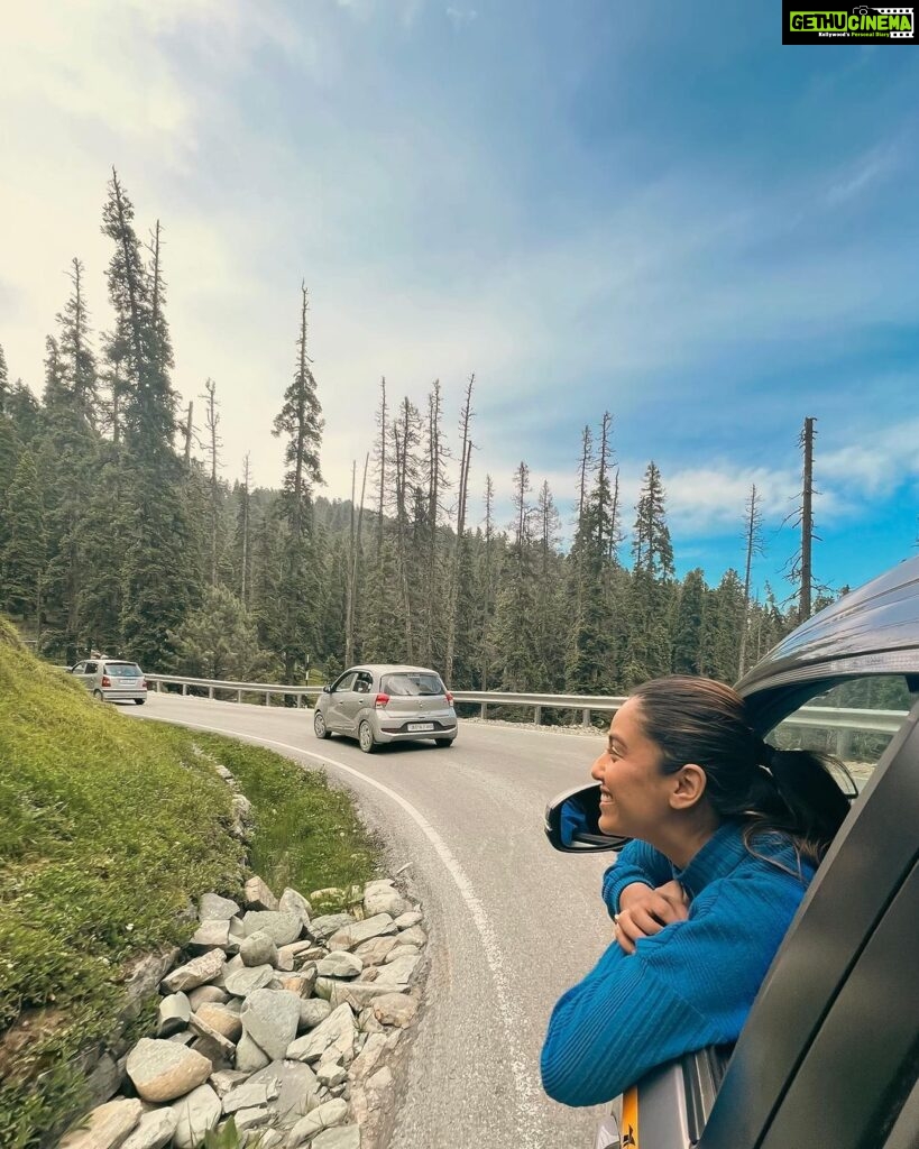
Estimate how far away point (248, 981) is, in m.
3.645
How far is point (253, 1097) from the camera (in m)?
2.667
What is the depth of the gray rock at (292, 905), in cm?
500.4
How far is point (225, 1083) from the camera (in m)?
2.834
